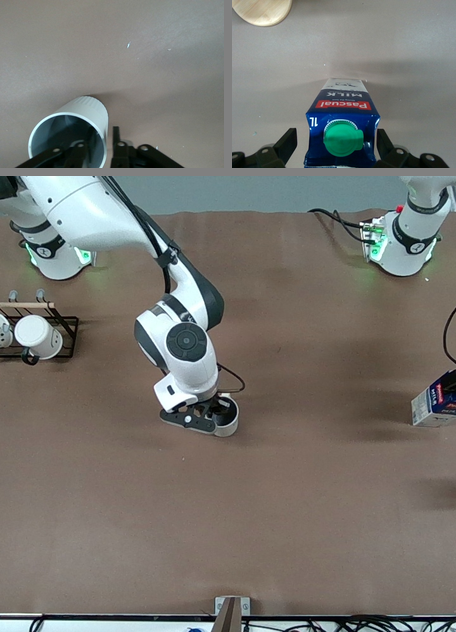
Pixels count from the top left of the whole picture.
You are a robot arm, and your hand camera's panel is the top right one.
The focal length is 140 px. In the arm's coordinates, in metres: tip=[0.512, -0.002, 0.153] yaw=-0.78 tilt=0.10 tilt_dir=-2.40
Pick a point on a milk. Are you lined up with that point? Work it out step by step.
Milk: pixel (342, 96)
Spot straight below the gripper: (336, 136)
Offset right in the image ≈ 0.008 m
Offset up in the image ≈ 0.045 m
Image right, in the arm's axes = (cos(yaw), sin(yaw)) = (cos(-0.78), sin(-0.78)) = (0.711, -0.703)
Image up, in the arm's axes = (-sin(yaw), cos(yaw)) = (0.703, 0.711)
Move = offset right × image right + offset up × image up = 0.008 × (0.711, -0.703) + 0.045 × (0.703, 0.711) = (0.037, 0.026) m
Target = tip + move = (0.512, -0.002) + (0.037, 0.026) = (0.549, 0.024) m
Length of the move = √(0.037² + 0.026²) = 0.045 m
Lined up (within 0.02 m)? 0.045 ≥ 0.02, so no
